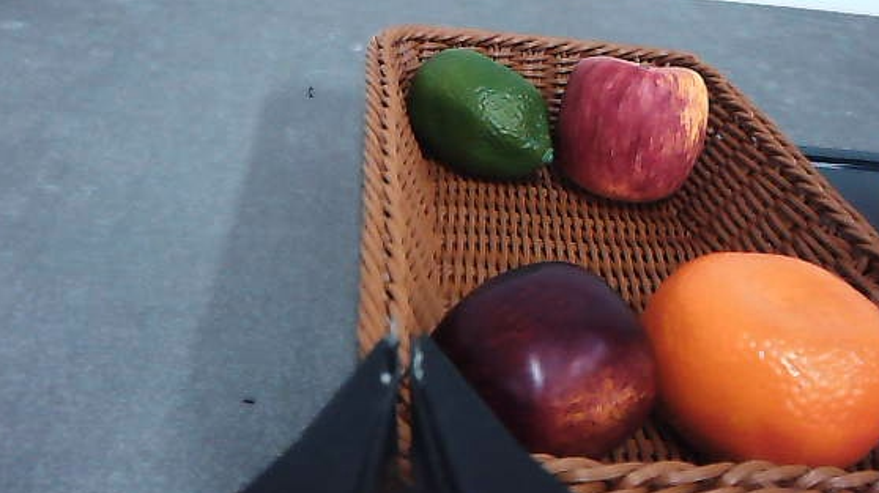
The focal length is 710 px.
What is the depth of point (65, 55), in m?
0.468
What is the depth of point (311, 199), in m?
0.365
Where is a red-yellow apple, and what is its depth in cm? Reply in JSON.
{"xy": [630, 125], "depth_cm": 33.2}
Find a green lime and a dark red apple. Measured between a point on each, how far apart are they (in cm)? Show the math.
Green lime: pixel (481, 114), depth ≈ 34.8 cm
Dark red apple: pixel (552, 355), depth ≈ 19.9 cm
Gap in the image plane ≈ 8.2 cm
Depth gap = 34.8 - 19.9 = 14.9 cm
Total distance = √(gap in the image plane² + depth gap²) = √(8.2² + 14.9²) = 17.0 cm
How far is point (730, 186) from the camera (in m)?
0.346
